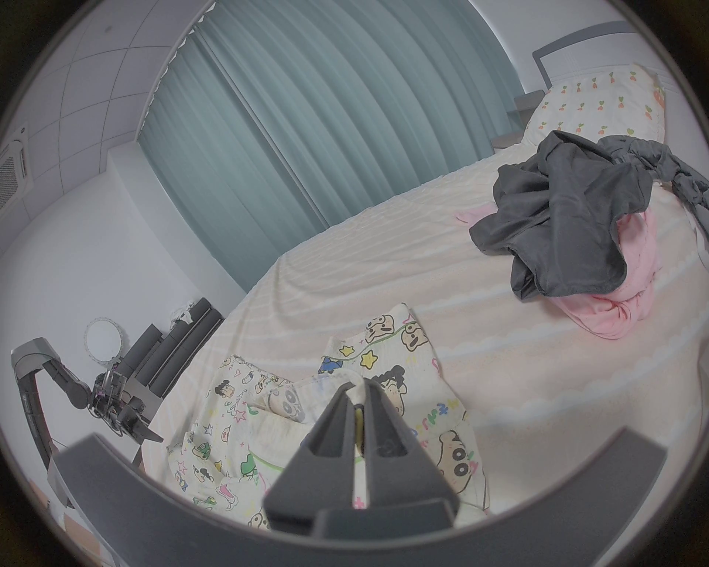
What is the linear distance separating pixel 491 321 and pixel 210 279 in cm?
262.3

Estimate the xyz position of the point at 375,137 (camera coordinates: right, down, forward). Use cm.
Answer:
(14.4, -96.2, 106.9)

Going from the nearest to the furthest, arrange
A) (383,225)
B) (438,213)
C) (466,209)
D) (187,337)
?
(466,209) < (438,213) < (383,225) < (187,337)

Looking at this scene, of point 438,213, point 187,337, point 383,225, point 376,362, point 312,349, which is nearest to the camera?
point 376,362

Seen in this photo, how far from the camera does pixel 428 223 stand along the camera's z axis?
1.601 feet

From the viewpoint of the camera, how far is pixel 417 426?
144 mm

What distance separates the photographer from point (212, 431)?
10.25 inches

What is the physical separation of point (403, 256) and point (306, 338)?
27.2cm

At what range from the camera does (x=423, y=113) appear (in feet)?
2.970

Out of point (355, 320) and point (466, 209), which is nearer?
point (355, 320)

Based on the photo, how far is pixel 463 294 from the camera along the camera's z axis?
0.798 feet

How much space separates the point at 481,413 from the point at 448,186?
75.6cm

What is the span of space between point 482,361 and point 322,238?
1023 millimetres

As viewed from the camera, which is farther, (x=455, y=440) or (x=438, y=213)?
(x=438, y=213)

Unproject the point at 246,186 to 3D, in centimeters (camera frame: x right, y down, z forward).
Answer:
(-94.0, -85.1, 144.3)

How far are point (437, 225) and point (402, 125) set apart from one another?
1016mm

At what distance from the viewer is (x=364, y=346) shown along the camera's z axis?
255 millimetres

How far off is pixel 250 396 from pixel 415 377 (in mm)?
305

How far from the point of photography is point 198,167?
1.362m

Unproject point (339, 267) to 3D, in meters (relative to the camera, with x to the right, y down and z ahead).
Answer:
(-0.042, -0.047, 0.581)

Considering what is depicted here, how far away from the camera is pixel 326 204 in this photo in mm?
1457

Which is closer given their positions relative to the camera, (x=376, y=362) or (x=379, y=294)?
(x=376, y=362)

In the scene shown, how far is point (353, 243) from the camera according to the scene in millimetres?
696
